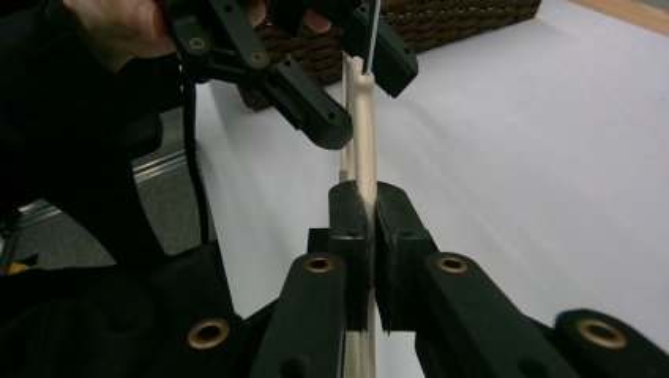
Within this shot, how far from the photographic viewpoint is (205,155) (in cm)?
34.0

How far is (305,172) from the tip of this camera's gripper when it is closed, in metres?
0.20

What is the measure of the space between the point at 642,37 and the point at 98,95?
1.709ft

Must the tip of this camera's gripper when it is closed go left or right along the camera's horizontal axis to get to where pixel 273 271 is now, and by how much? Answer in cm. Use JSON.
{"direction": "left", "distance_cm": 5.1}

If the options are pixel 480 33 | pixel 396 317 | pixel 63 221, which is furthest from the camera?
pixel 63 221

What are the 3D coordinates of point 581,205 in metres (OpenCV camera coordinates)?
(0.177, 0.012, 0.243)

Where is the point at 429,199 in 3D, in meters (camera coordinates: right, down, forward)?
(0.075, 0.008, 0.266)

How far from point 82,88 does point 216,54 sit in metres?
0.14

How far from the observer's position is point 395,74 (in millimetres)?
172

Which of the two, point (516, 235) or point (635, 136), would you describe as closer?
point (516, 235)

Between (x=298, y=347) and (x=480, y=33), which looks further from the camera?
(x=480, y=33)

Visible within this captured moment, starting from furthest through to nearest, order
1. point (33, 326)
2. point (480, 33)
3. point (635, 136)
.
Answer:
1. point (480, 33)
2. point (635, 136)
3. point (33, 326)

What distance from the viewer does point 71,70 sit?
0.21m

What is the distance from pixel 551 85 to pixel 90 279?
479mm

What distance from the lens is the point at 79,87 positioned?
0.722 feet

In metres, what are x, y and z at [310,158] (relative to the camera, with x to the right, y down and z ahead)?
(-0.022, -0.028, 0.315)

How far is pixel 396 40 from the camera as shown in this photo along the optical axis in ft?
0.56

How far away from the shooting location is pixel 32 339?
0.23 m

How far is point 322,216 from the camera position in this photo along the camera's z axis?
0.27 m

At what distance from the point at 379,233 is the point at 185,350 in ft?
0.17

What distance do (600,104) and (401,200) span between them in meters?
0.32

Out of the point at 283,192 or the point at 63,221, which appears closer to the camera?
the point at 283,192

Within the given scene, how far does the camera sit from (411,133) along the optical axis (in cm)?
31.8

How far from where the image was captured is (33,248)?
121.9 cm

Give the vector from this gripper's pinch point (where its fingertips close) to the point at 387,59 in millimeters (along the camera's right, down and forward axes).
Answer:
(18, -70, 56)

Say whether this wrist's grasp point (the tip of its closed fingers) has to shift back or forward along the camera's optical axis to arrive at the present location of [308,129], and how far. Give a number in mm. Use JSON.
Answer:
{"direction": "forward", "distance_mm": 42}

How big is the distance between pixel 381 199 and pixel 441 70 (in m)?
0.33
